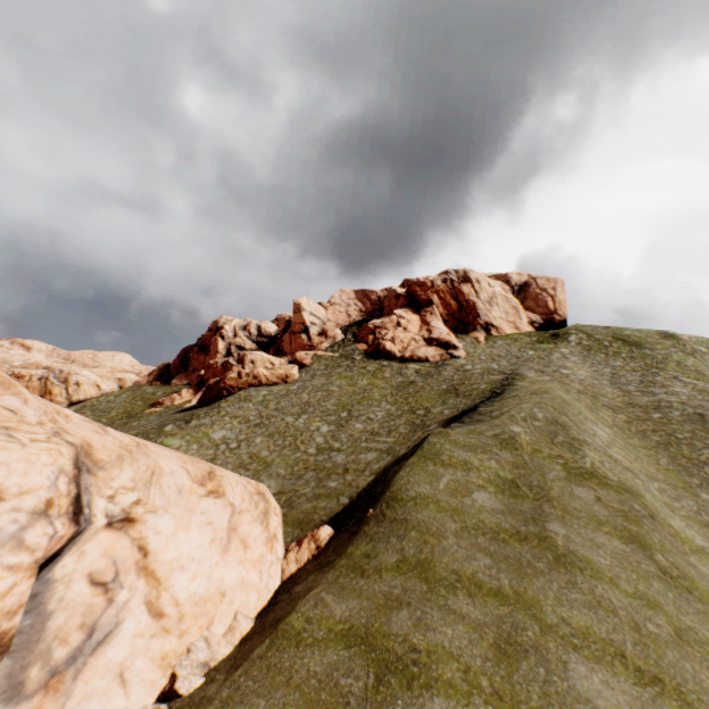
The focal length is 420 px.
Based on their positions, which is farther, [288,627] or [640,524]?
[640,524]

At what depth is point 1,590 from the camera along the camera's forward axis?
7.66 m

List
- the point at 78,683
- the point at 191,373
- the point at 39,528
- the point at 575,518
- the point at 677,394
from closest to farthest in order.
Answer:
the point at 39,528 → the point at 78,683 → the point at 575,518 → the point at 677,394 → the point at 191,373

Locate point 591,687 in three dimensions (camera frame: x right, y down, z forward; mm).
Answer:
(5159, 7215, 9269)

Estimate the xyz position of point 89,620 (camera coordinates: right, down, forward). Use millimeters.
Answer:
(-5845, 5892, 9728)

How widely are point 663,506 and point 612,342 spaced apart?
136 feet

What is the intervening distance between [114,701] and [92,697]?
0.56m

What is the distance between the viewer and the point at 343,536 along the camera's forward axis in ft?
53.5

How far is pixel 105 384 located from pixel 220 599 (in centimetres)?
6713

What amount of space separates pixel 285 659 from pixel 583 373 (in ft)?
144

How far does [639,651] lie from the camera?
10596 millimetres

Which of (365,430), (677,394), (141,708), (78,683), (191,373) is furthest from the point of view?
(191,373)

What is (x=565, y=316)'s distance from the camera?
213 feet

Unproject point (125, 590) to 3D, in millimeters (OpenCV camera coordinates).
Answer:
(-5496, 5675, 10532)

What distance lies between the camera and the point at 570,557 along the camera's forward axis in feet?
44.8

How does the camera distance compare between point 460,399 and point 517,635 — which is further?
point 460,399

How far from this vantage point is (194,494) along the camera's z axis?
44.8 feet

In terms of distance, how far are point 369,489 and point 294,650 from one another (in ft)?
31.5

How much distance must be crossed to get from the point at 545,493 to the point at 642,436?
59.0 ft

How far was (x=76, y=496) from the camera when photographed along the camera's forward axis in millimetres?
9856

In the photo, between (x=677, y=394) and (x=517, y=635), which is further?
(x=677, y=394)

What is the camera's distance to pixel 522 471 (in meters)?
19.1

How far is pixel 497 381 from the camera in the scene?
40657mm
